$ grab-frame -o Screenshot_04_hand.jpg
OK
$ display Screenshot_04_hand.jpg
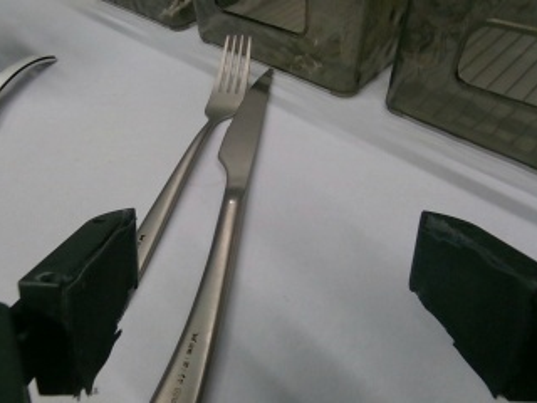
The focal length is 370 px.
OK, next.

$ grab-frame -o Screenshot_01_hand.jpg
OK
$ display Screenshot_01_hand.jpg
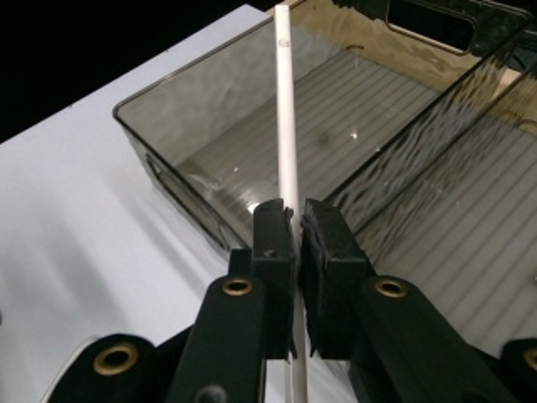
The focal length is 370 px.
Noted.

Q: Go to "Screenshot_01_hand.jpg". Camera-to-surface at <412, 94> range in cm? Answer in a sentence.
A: The camera is separated from the surface at <412, 94> by 33.0 cm.
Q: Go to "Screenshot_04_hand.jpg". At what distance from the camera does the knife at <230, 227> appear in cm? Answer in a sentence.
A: The camera sees the knife at <230, 227> at a depth of 17.3 cm.
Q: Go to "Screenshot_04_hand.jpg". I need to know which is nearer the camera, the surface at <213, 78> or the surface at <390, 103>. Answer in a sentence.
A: Depth-wise, of the surface at <213, 78> and the surface at <390, 103>, the nearer is the surface at <390, 103>.
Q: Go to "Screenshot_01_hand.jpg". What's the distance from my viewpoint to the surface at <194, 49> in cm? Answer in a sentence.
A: The range from the camera to the surface at <194, 49> is 41.1 cm.
